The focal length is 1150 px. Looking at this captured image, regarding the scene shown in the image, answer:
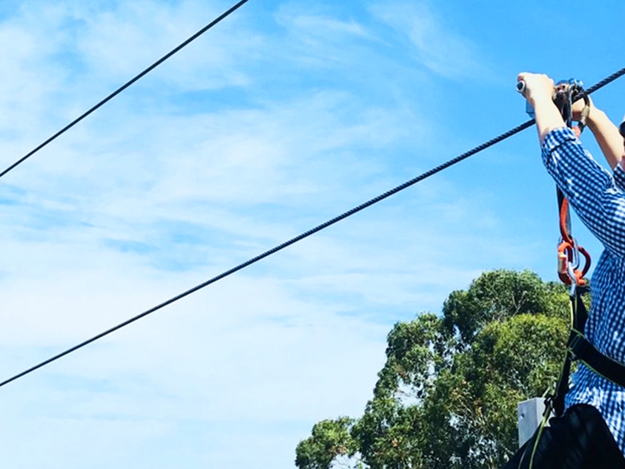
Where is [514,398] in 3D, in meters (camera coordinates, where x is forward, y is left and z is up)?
(15.77, -2.79, -2.27)

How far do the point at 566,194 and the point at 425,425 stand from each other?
14989 millimetres

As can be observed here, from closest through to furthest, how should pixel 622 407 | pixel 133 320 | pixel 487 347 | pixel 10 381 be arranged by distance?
pixel 622 407
pixel 133 320
pixel 10 381
pixel 487 347

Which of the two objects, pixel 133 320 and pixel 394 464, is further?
pixel 394 464

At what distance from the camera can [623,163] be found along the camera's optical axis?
2.73m

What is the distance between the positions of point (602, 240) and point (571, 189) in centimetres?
13

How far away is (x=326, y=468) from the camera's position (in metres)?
18.9

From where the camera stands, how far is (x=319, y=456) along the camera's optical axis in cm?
1892

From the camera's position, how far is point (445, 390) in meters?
16.8

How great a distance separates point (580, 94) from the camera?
2.80 meters

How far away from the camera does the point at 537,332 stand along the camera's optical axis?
52.0ft

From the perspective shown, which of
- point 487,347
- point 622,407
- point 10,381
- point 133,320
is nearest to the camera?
point 622,407

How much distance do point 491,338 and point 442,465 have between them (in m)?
2.10

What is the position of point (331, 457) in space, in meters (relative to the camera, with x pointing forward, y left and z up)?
(18.92, -0.32, -3.68)

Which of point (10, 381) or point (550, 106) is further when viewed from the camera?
point (10, 381)

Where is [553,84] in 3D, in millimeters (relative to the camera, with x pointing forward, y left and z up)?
(2769, -579, 358)

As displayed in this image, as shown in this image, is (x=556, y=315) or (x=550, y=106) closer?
(x=550, y=106)

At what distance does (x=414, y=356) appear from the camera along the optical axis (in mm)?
18309

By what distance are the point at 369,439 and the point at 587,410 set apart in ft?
52.2

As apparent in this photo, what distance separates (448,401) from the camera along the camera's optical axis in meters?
16.7

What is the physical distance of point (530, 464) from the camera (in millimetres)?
2580

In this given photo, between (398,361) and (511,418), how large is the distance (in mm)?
3276

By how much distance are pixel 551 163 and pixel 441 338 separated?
1611 cm
